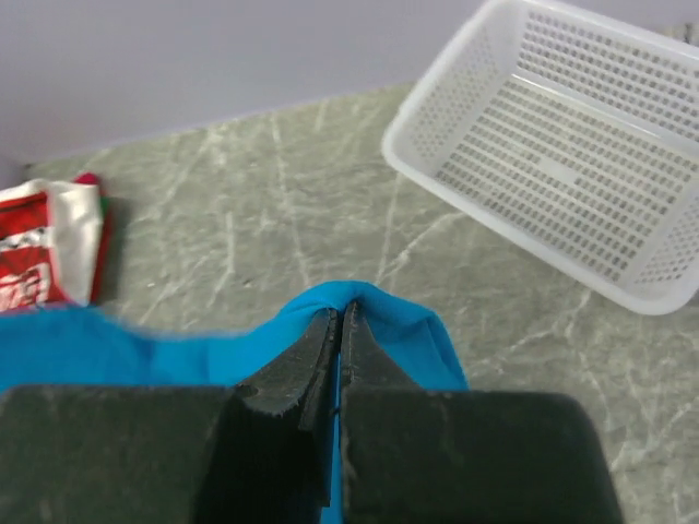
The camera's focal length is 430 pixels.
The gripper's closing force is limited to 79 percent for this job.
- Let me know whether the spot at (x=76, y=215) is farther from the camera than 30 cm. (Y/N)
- Y.
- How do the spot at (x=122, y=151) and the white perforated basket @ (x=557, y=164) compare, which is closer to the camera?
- The white perforated basket @ (x=557, y=164).
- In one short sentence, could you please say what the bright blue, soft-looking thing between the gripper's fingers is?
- It looks like a piece of blue cloth.
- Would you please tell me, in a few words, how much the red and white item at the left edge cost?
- Sorry, the photo can't show that.
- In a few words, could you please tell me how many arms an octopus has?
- Eight arms.
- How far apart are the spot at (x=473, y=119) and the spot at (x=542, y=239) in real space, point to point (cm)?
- 19.0 cm.
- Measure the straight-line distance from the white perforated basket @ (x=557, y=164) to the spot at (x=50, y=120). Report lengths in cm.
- 81.5 cm.
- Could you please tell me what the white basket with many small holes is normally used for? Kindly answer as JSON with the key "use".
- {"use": "holding or storing items"}
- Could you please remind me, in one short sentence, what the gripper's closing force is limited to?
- The closing force is limited to 79 percent.
